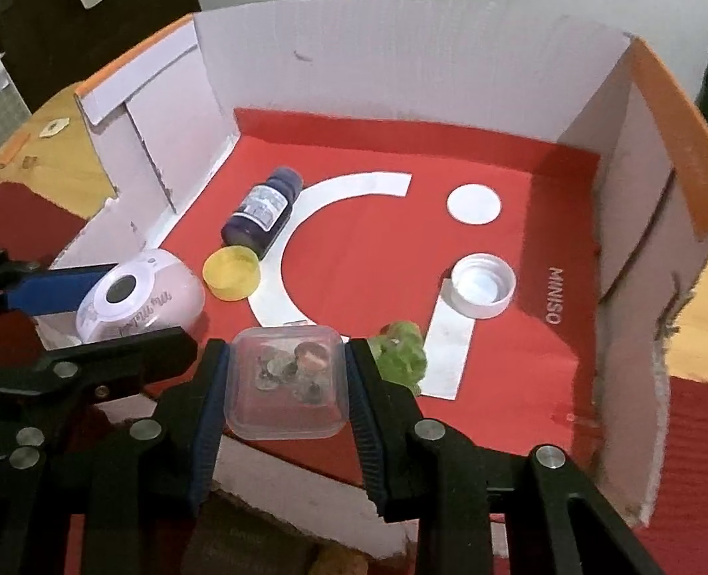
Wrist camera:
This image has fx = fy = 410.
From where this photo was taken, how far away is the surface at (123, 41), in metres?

1.011 m.

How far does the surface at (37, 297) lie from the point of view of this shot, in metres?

0.127 m.

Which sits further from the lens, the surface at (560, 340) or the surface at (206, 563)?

The surface at (560, 340).

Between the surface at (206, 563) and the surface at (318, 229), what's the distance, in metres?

0.183 m.

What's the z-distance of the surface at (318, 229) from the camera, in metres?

0.236 m.

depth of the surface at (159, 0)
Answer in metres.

1.067 m.

